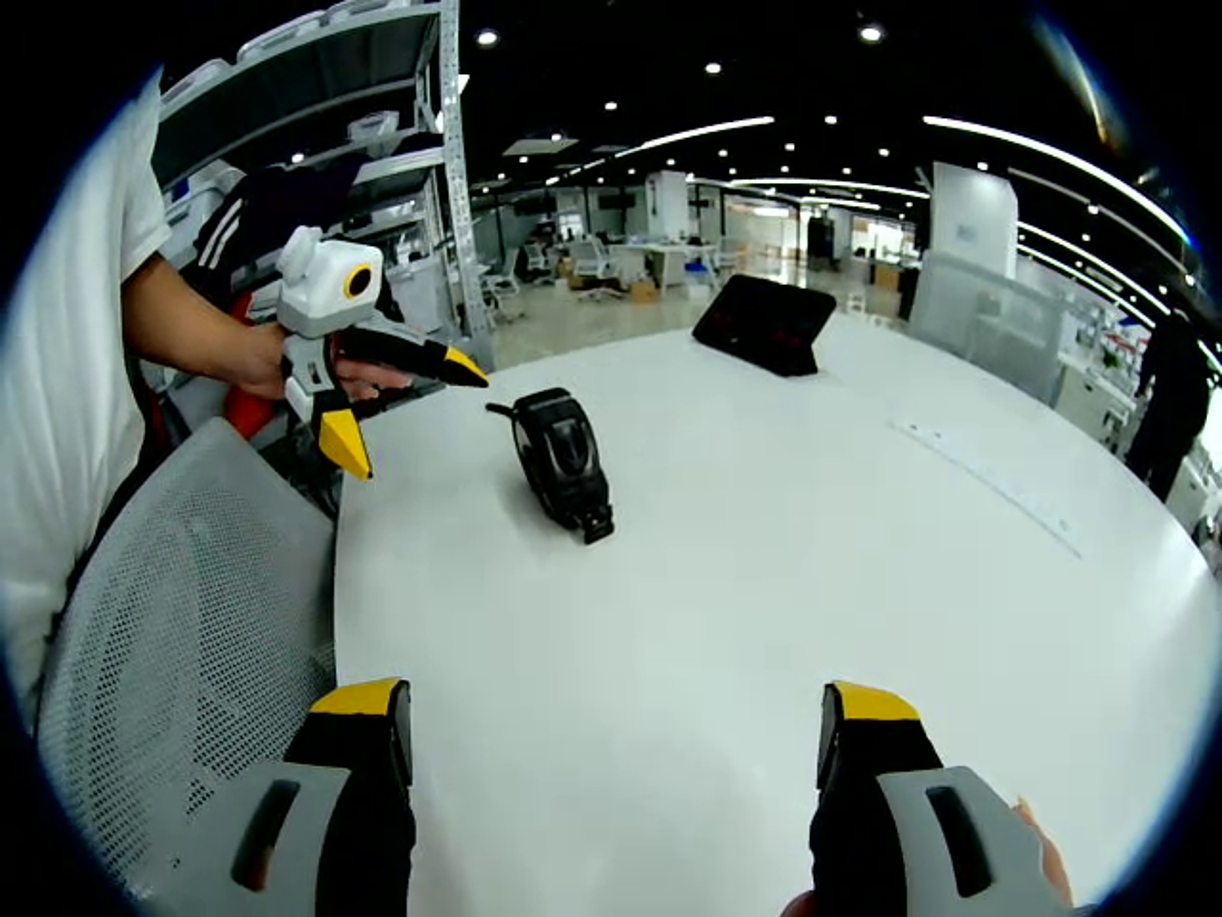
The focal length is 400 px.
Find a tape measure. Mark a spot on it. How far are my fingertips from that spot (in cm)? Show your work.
Where the fingertips would meet: pixel (630, 670), depth ≈ 12.5 cm
Tape measure: pixel (566, 459), depth ≈ 26.8 cm
Ahead = object depth − fingertip depth = 26.8 − 12.5 = 14.3 cm
Right of the fingertips ≈ -3.9 cm
Down from the fingertips ≈ -7.9 cm
Straight-line distance = √(ahead² + right² + down²) = √(14.3² + (-3.9)² + (-7.9)²) = 16.8 cm
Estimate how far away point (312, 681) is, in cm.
18.8
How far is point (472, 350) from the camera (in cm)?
101.9
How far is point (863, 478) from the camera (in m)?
0.306
